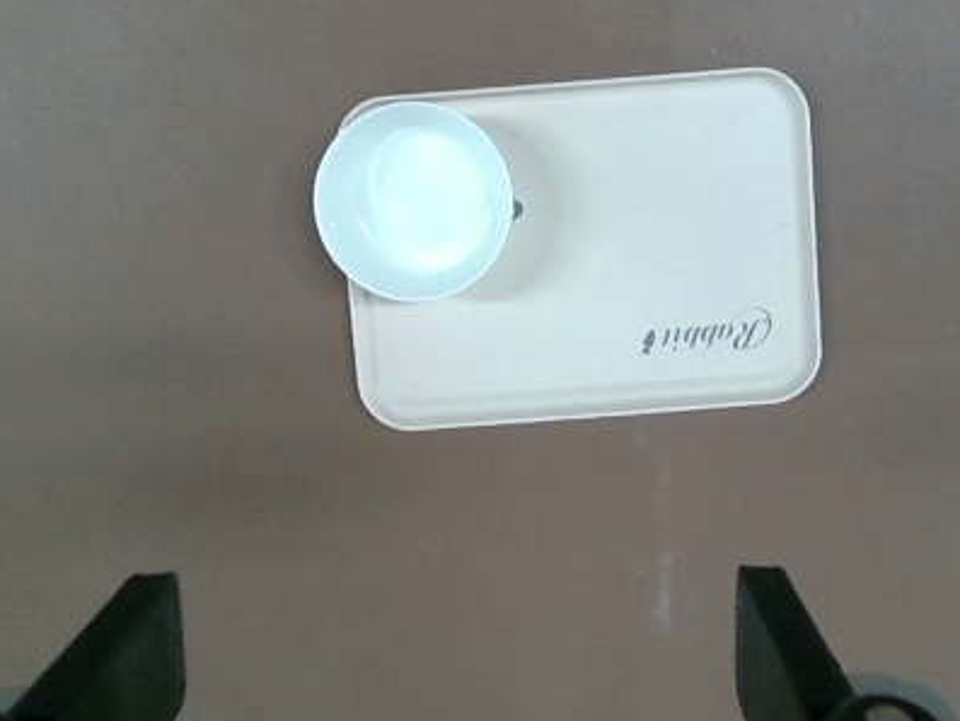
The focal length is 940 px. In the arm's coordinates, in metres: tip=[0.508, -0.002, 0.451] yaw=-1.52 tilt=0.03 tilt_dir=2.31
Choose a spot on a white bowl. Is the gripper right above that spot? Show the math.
White bowl: pixel (414, 199)
Spot straight below the gripper: (523, 254)
Gap right in the picture: about -0.067 m
Gap up in the picture: about 0.037 m
Picture right, in the arm's axes = (cos(yaw), sin(yaw)) = (cos(-1.52), sin(-1.52)) = (0.051, -0.999)
Picture up, in the arm's axes = (-sin(yaw), cos(yaw)) = (0.999, 0.051)
Move = gap right * picture right + gap up * picture up = -0.067 * (0.051, -0.999) + 0.037 * (0.999, 0.051) = (0.034, 0.069) m
Target = tip + move = (0.508, -0.002) + (0.034, 0.069) = (0.542, 0.067) m
Length of the move = sqrt(0.034^2 + 0.069^2) = 0.077 m
Lined up (within 0.02 m)? 0.077 >= 0.02, so no
